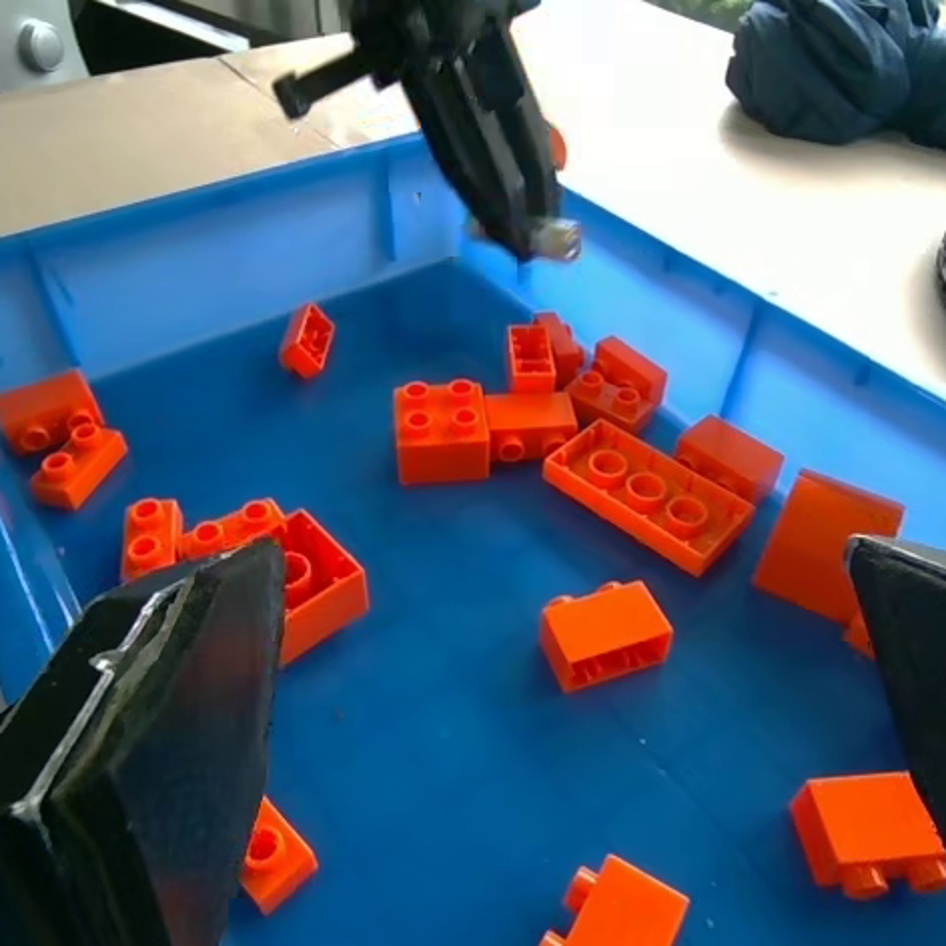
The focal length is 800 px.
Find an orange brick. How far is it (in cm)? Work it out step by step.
Pixel: (802, 560)
Edge pixels: (801, 606), (854, 487)
Apparent size = √((854 − 801)² + (606 − 487)²) = 130 px
Physical size ≈ 3.8 cm
Distance = focal length × physical size / apparent size = 800 × 3.8 / 130 = 23.4 cm
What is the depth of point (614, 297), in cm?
29.3
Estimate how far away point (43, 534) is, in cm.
24.4
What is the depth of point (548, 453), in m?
0.267
